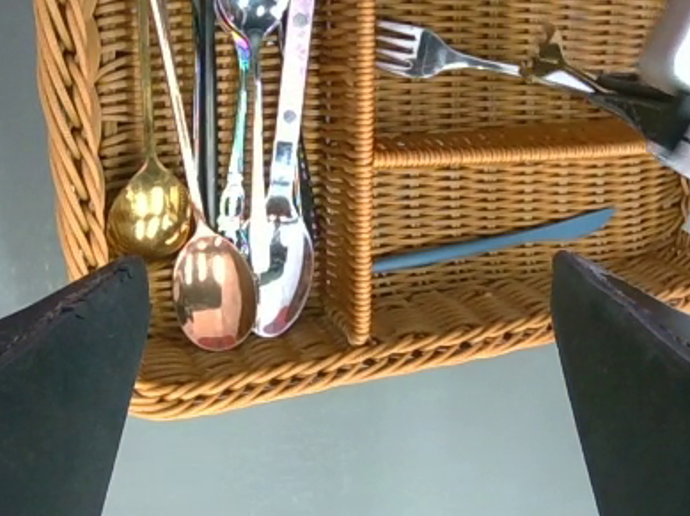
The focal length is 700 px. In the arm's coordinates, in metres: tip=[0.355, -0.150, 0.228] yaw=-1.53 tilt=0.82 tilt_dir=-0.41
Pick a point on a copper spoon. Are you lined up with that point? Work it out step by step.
Copper spoon: at (213, 279)
Spot straight below the gripper: (173, 166)
Offset right in the picture ≈ 0.012 m
Offset up in the picture ≈ -0.052 m
Picture right, in the arm's axes = (cos(yaw), sin(yaw)) = (cos(-1.53), sin(-1.53)) = (0.041, -0.999)
Picture up, in the arm's axes = (-sin(yaw), cos(yaw)) = (0.999, 0.041)
Move = offset right × picture right + offset up × picture up = 0.012 × (0.041, -0.999) + (-0.052) × (0.999, 0.041) = (-0.051, -0.014) m
New position = tip + move = (0.355, -0.150) + (-0.051, -0.014) = (0.304, -0.164) m
Length of the move = √((-0.051)² + (-0.014)²) = 0.053 m
Lined up (within 0.02 m)? 0.053 ≥ 0.02, so no
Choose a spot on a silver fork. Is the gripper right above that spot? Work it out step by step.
Silver fork: at (414, 52)
Spot straight below the gripper: (173, 166)
Offset right in the picture ≈ 0.126 m
Offset up in the picture ≈ 0.054 m
Picture right, in the arm's axes = (cos(yaw), sin(yaw)) = (cos(-1.53), sin(-1.53)) = (0.041, -0.999)
Picture up, in the arm's axes = (-sin(yaw), cos(yaw)) = (0.999, 0.041)
Move = offset right × picture right + offset up × picture up = 0.126 × (0.041, -0.999) + 0.054 × (0.999, 0.041) = (0.059, -0.124) m
New position = tip + move = (0.355, -0.150) + (0.059, -0.124) = (0.414, -0.274) m
Length of the move = √(0.059² + (-0.124)²) = 0.137 m
Lined up (within 0.02 m)? 0.137 ≥ 0.02, so no
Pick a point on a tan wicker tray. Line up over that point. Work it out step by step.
Tan wicker tray: at (446, 158)
Spot straight below the gripper: (173, 166)
Offset right in the picture ≈ 0.118 m
Offset up in the picture ≈ 0.002 m
Picture right, in the arm's axes = (cos(yaw), sin(yaw)) = (cos(-1.53), sin(-1.53)) = (0.041, -0.999)
Picture up, in the arm's axes = (-sin(yaw), cos(yaw)) = (0.999, 0.041)
Move = offset right × picture right + offset up × picture up = 0.118 × (0.041, -0.999) + 0.002 × (0.999, 0.041) = (0.007, -0.118) m
New position = tip + move = (0.355, -0.150) + (0.007, -0.118) = (0.362, -0.268) m
Length of the move = √(0.007² + (-0.118)²) = 0.118 m
Already lined up (within 0.02 m)? 0.118 ≥ 0.02, so no
